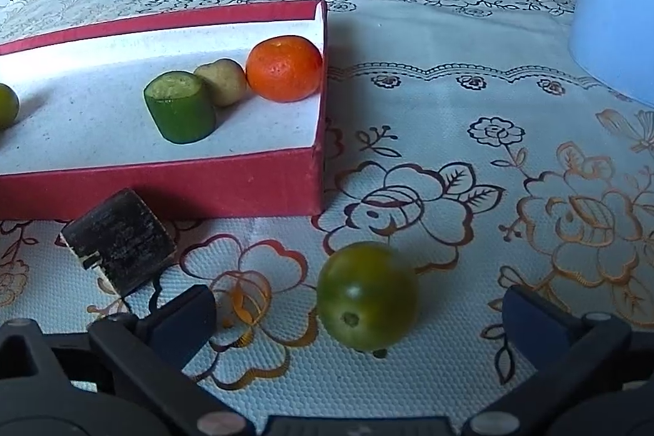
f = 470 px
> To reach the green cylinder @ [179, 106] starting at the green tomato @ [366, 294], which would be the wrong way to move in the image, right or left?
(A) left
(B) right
(B) right
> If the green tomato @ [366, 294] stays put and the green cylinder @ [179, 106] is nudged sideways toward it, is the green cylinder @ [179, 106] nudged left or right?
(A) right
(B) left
(A) right
